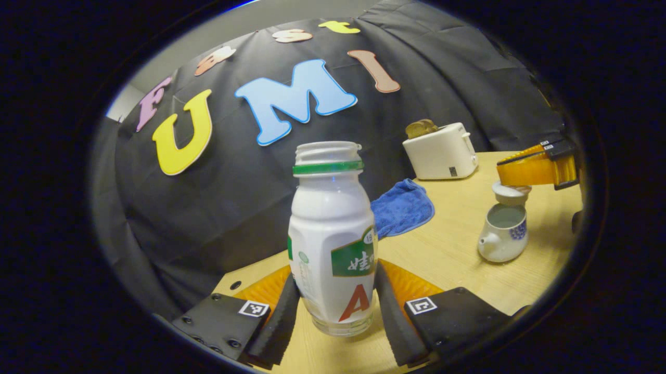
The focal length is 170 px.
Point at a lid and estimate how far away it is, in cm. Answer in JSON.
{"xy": [322, 156], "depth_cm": 8.5}
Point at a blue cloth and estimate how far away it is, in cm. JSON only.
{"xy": [403, 208], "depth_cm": 39.4}
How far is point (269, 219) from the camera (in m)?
0.50
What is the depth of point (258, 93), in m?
0.46
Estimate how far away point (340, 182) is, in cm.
8.6
